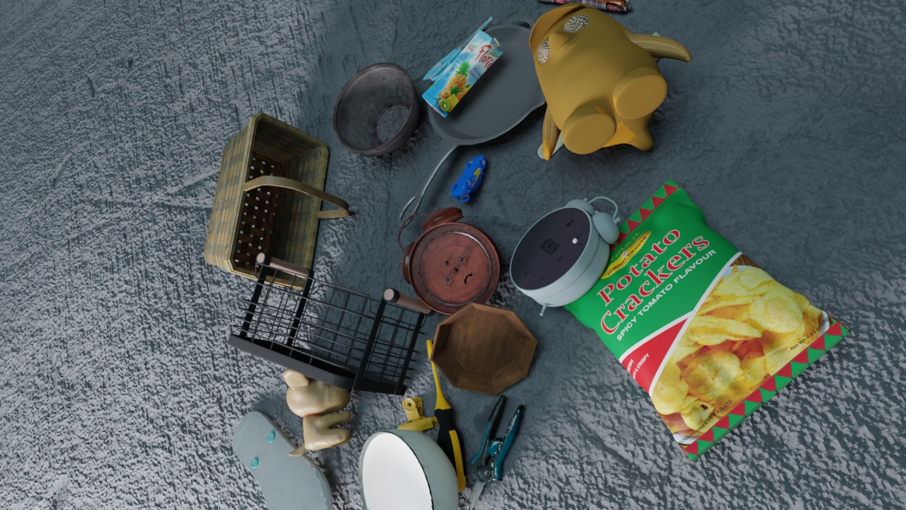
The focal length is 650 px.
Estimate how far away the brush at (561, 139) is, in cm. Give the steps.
Edge pixels: (655, 31), (540, 157)
True size across the line of sight ≈ 22.7 cm
Apparent size = √((655 - 540)² + (157 - 31)²) = 171 px
Depth = focal length · true size / apparent size = 650 · 22.7 / 171 = 86.3 cm
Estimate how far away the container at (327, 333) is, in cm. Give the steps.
Edge pixels: (247, 306), (414, 352)
True size across the line of sight ≈ 23.6 cm
Apparent size = √((414 - 247)² + (352 - 306)²) = 173 px
Depth = focal length · true size / apparent size = 650 · 23.6 / 173 = 88.7 cm
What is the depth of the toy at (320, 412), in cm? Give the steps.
Edge pixels: (292, 369), (292, 456)
True size across the line of sight ≈ 12.0 cm
Apparent size = 456 - 369 = 87 px
Depth = focal length · true size / apparent size = 650 · 12.0 / 87 = 89.7 cm
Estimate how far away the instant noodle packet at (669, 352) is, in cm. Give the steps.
Edge pixels: (623, 221), (770, 398)
True size across the line of sight ≈ 25.1 cm
Apparent size = √((770 - 623)² + (398 - 221)²) = 230 px
Depth = focal length · true size / apparent size = 650 · 25.1 / 230 = 70.9 cm
